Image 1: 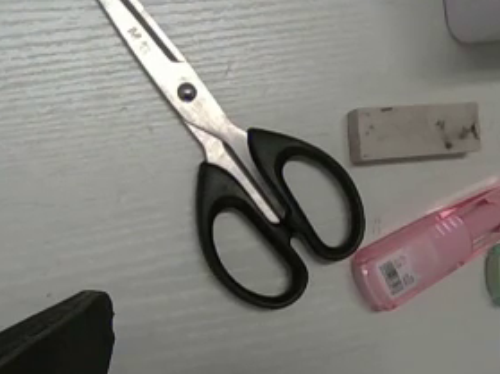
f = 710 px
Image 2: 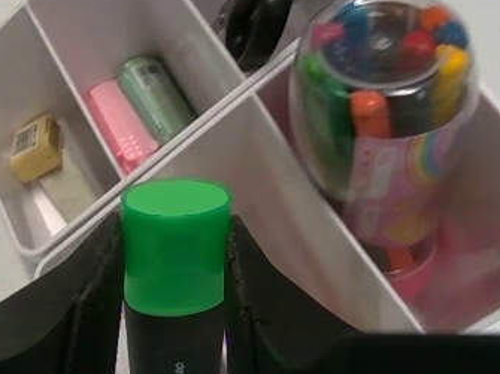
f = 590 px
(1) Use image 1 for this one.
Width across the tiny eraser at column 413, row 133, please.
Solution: 2.1 centimeters
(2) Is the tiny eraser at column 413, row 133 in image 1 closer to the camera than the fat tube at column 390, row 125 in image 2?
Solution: nope
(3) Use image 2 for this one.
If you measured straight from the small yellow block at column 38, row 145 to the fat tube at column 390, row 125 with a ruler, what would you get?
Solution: 18.7 centimeters
